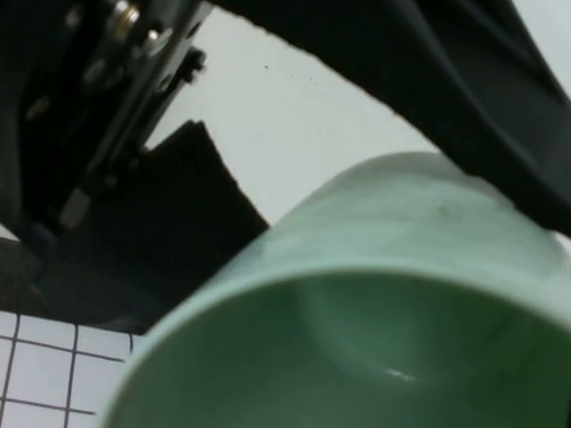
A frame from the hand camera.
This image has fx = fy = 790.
Does the spot at (84, 334) fall at a range of less than 1 m from the camera? (yes/no)
Answer: yes
The spot at (45, 419) closer than the spot at (552, 13)? (yes/no)
Answer: yes
What depth does the camera see the spot at (552, 22) at?
Answer: 0.787 m
What's the camera's distance to the spot at (54, 369)?
Answer: 0.561 m
Depth reading at the spot at (92, 371)?
Answer: 0.575 m
